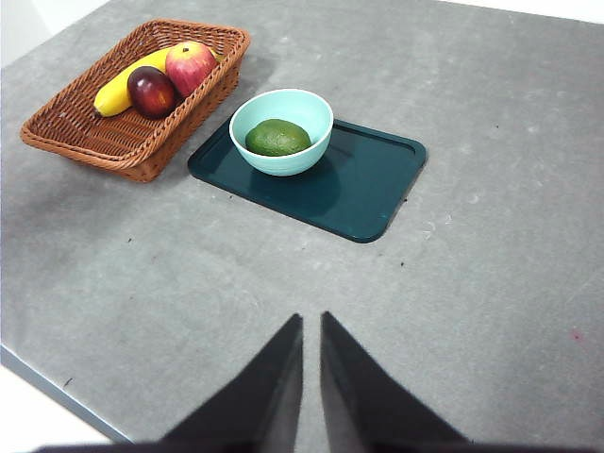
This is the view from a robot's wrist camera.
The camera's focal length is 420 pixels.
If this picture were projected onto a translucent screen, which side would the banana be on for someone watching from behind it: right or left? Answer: right
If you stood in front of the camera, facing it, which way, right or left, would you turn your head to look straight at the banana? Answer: right
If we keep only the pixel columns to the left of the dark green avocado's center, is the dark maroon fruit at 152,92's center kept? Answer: yes
